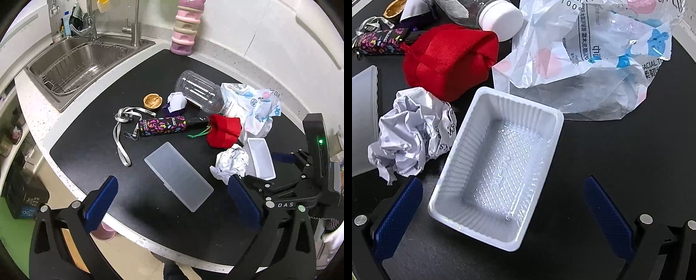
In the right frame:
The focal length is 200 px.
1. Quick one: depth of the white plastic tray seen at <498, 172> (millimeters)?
133
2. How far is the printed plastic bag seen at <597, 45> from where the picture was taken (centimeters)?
11.7
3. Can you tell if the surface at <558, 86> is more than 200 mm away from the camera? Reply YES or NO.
NO
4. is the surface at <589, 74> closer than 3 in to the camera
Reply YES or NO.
NO
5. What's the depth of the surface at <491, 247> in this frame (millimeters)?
122
